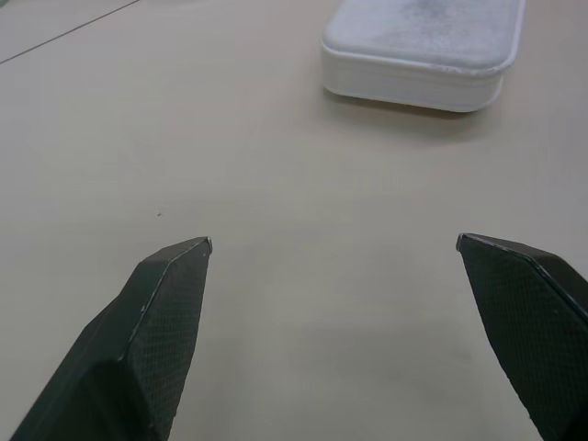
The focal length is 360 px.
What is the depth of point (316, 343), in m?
0.107
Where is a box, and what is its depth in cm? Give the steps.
Location: (423, 41)
Edge pixels: (322, 56), (515, 56)
Size in the image = 515 − 322 = 193 px
Actual size ≈ 7.8 cm
Distance = focal length × actual size ÷ size in the image = 360 × 7.8 ÷ 193 = 14.5 cm
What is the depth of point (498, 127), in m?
0.162
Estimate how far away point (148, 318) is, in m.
0.062
